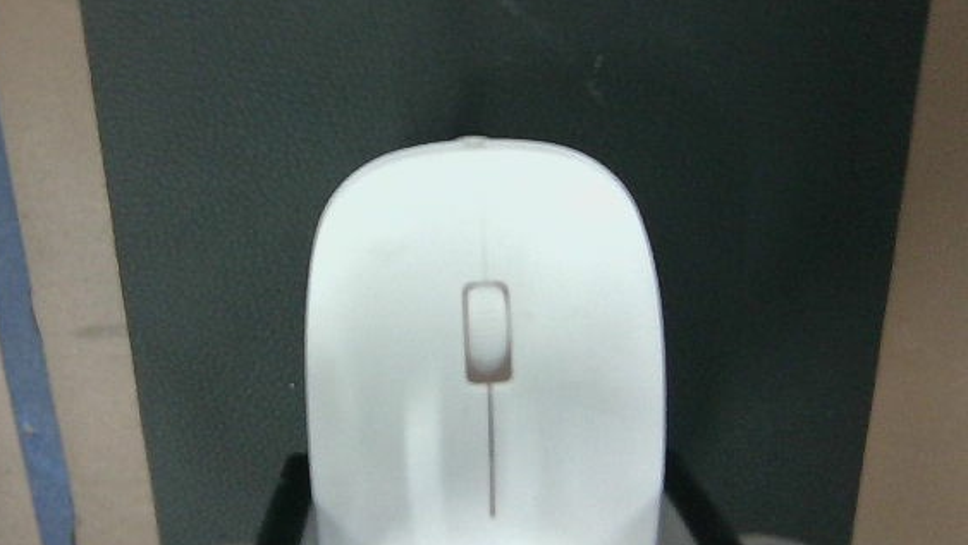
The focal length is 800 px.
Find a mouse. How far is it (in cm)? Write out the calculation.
Location: (489, 368)
Edge pixels: (306, 377), (664, 377)
Span in pixels = 664 − 306 = 358 px
Physical span ≈ 5.8 cm
Distance from the camera = focal length × physical span / span in pixels = 800 × 5.8 / 358 = 13.0 cm
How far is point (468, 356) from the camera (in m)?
0.13
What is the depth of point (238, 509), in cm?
19.0
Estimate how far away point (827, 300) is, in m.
0.17
